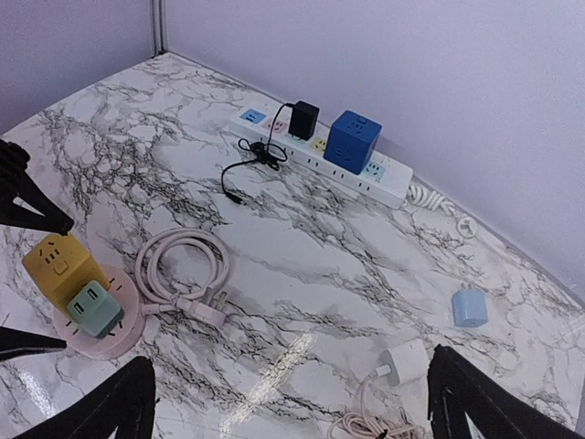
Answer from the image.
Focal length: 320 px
Prompt: Is the x-value of the white power strip larger than that of the teal socket block seen at (x=94, y=310) in the image?
Response: Yes

Prompt: If someone at the camera is told to take the rightmost of the two, which do they pick, the teal socket block seen at (x=94, y=310) or the white power strip?
Response: The white power strip

Prompt: To stretch a string straight from the camera to one object, which needs the shorter string, the white power strip or the teal socket block seen at (x=94, y=310)?
Response: The teal socket block

Prompt: When painting this scene from back to front, would the white power strip be painted before the teal socket block seen at (x=94, y=310)?
Response: Yes

